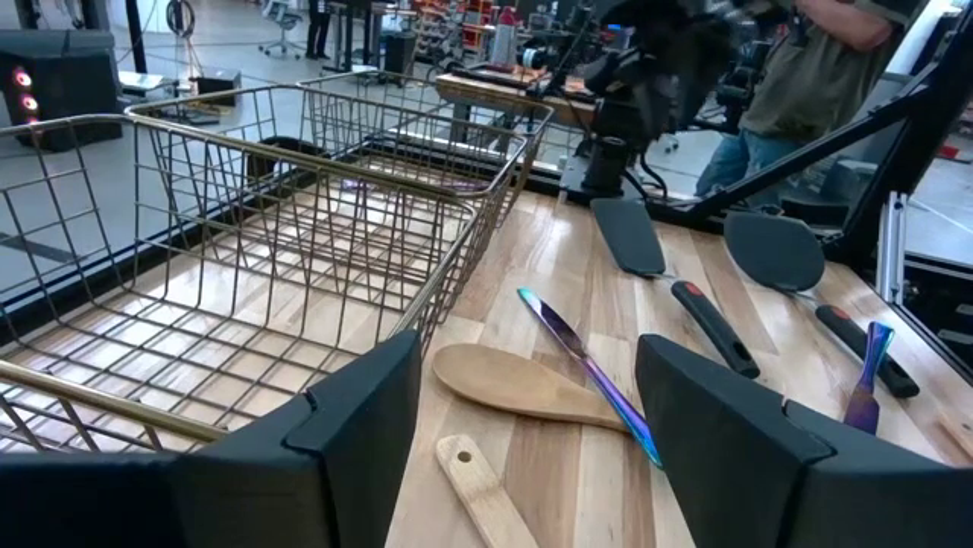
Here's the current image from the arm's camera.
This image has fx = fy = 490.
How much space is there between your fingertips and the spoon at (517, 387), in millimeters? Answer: Approx. 249 mm
